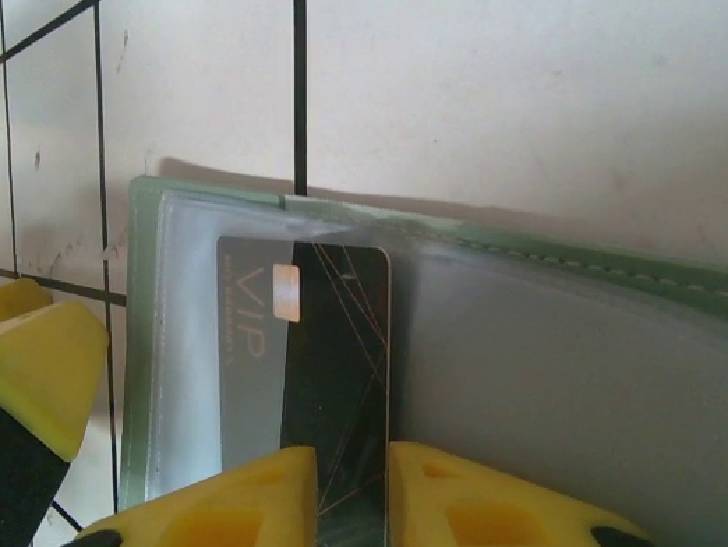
distance camera the black credit card at x=343, y=349
Report lengths in cm. Roughly is fine. Reply in plain English. The depth is 10 cm.
If I'm looking through this camera, how far away is the surface at x=50, y=50? Report lengths in cm. Roughly is fine. Reply in plain English. It's 21 cm away.
The surface at x=656, y=166 and the surface at x=209, y=24: which one is nearer to the camera? Reply in plain English. The closer one is the surface at x=656, y=166.
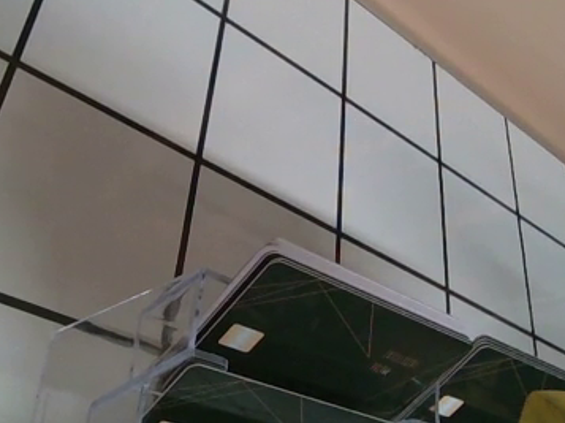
distance camera the surface at x=160, y=420
Report lengths in cm. Roughly is fine. Reply in plain English. The depth is 17 cm.
If I'm looking through this camera, how far away is the surface at x=73, y=295? Report lengths in cm. Roughly is fine. Reply in plain English. It's 24 cm away.
The surface at x=320, y=203 and the surface at x=445, y=406: which one is nearer to the camera? Reply in plain English. The closer one is the surface at x=445, y=406.
